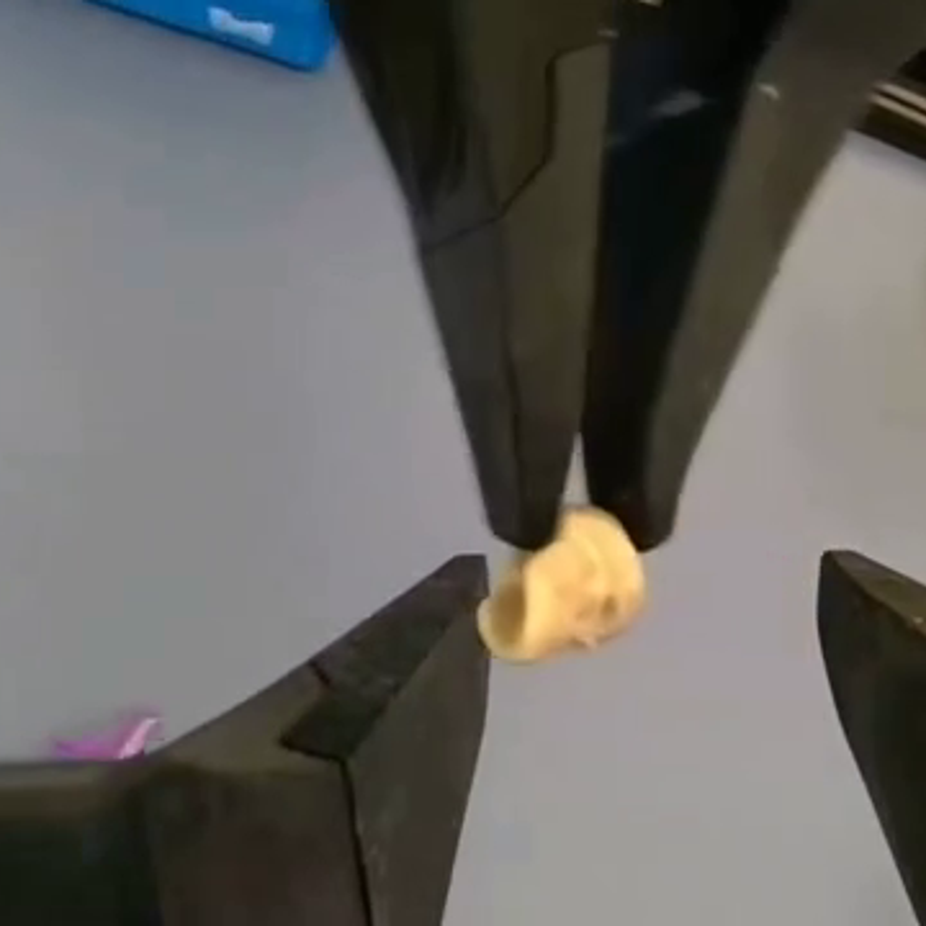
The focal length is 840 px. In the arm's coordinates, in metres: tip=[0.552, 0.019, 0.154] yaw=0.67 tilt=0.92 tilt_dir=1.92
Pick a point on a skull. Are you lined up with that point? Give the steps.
Skull: at (564, 587)
Where the gripper would land if it went straight down: (409, 766)
Error right in the picture ≈ -0.018 m (as if seen from straight overhead; perspective puts the point's pixel right of the landing spot)
Error up in the picture ≈ -0.005 m (as if seen from straight overhead; perspective puts the point's pixel above the landing spot)
Picture right, in the arm's axes = (cos(yaw), sin(yaw)) = (cos(0.67), sin(0.67)) = (0.784, 0.621)
Picture up, in the arm's axes = (-sin(yaw), cos(yaw)) = (-0.621, 0.784)
Move = error right × picture right + error up × picture up = -0.018 × (0.784, 0.621) + (-0.005) × (-0.621, 0.784) = (-0.011, -0.015) m
Goal = tip + move = (0.552, 0.019) + (-0.011, -0.015) = (0.541, 0.004) m
Length of the move = √((-0.011)² + (-0.015)²) = 0.019 m
Lined up (within 0.02 m)? 0.019 < 0.02, so yes
